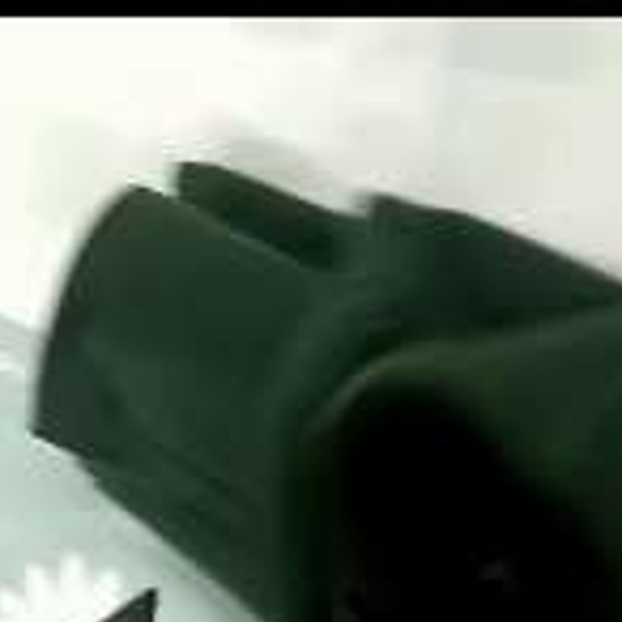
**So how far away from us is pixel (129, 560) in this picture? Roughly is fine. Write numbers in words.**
thirty-five centimetres

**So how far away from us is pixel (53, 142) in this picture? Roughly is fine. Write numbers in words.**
thirty-eight centimetres

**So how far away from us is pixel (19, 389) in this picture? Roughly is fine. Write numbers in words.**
thirty-nine centimetres

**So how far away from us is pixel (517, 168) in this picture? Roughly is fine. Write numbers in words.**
twenty-eight centimetres

